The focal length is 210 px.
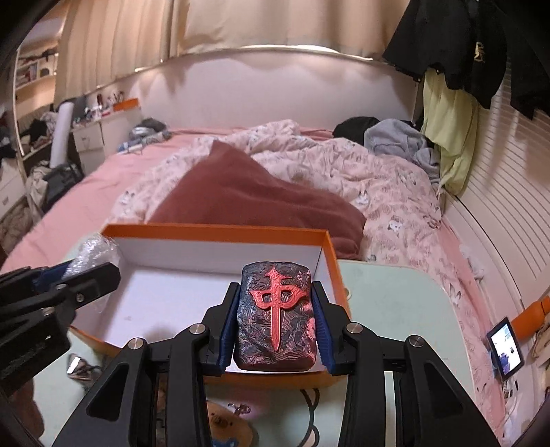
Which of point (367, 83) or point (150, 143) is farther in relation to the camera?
point (150, 143)

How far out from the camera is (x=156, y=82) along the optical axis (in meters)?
1.00

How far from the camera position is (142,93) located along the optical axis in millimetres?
1049

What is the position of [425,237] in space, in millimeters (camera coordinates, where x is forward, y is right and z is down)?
(476, 414, 10)

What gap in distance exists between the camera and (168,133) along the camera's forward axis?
3.809ft

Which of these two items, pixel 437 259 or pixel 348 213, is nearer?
pixel 348 213

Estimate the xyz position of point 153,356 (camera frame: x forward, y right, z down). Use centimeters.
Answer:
(6.2, -4.7, 4.8)

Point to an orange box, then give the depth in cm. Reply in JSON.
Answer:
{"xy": [220, 229], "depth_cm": 19.1}

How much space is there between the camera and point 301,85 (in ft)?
3.20

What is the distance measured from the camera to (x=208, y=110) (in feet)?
3.74

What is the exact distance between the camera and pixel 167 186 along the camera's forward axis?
54.2 cm

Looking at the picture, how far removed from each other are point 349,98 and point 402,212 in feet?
2.72

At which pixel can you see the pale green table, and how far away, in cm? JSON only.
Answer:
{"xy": [399, 309], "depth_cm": 19.6}

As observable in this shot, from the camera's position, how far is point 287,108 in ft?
3.54

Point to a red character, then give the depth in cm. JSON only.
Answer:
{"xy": [275, 315], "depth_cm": 9.3}

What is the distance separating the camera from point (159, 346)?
68 mm

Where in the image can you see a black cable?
(309, 395)

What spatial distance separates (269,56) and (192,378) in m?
1.33

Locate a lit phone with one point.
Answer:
(505,346)

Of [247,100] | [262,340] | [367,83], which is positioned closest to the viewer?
[262,340]

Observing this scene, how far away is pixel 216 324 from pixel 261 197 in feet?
0.78

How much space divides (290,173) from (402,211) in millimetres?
347
